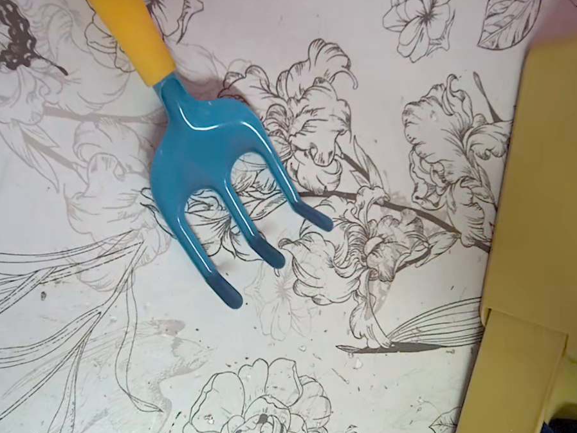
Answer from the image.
(1) Please report the distance between the lens and the point at column 352, row 399. Report lengths in centimetres.
Solution: approx. 30.3 centimetres
(2) Which of the point at column 424, row 169 and the point at column 77, row 240 is at the front, depth-wise?
Solution: the point at column 77, row 240
(3) Please tell me the depth of the point at column 142, row 279 as seen from the camera. Report lengths in centimetres.
Solution: approx. 22.2 centimetres
(4) whether the point at column 411, row 45 is farther from the viewer than the point at column 460, row 327
(yes/no)
Solution: no
(5) If I'm looking through this camera, how far away is the point at column 340, row 390, in centimetres?
Solution: approx. 29.6 centimetres
(6) Checking: how far is the point at column 77, row 240 from the point at column 352, row 399, in centimetres?
Solution: approx. 21.0 centimetres
